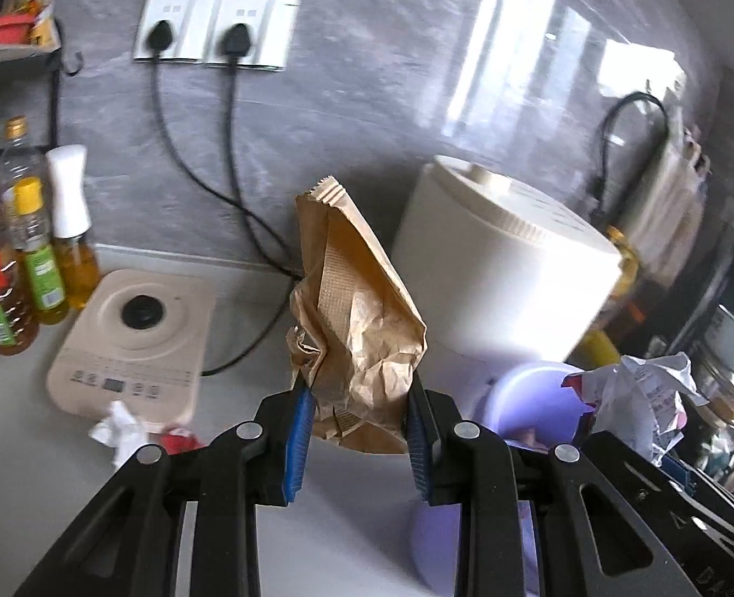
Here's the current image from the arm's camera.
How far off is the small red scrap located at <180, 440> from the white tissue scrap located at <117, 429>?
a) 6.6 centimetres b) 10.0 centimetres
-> a
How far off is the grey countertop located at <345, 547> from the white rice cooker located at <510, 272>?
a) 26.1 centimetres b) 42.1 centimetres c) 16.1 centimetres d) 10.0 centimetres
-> a
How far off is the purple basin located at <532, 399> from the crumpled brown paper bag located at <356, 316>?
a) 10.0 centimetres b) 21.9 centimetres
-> b
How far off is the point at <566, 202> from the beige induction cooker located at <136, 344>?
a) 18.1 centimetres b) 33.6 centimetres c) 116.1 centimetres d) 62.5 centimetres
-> d
